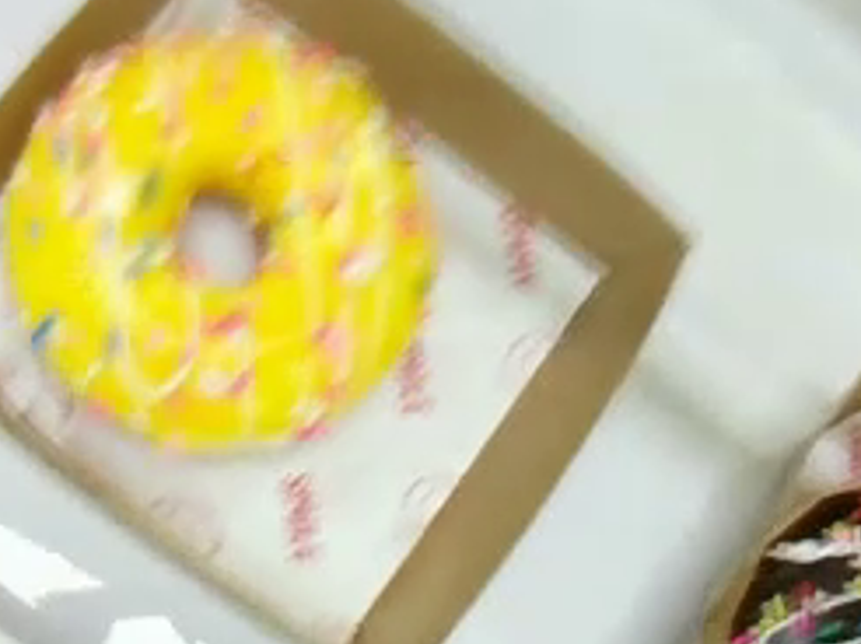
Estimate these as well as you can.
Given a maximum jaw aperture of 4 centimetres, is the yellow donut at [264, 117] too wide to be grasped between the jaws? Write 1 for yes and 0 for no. 1
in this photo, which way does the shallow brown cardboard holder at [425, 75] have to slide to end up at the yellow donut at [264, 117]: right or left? left
